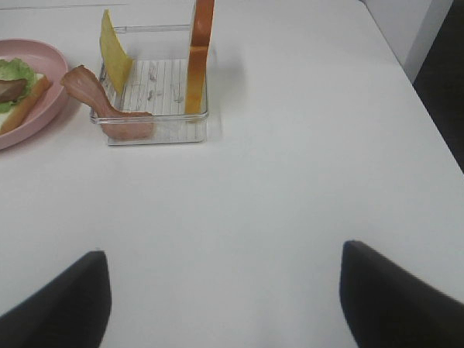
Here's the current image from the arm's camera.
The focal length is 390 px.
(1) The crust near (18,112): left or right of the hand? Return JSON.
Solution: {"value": "left"}
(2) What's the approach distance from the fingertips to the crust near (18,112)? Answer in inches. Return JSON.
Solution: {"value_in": 14.7}
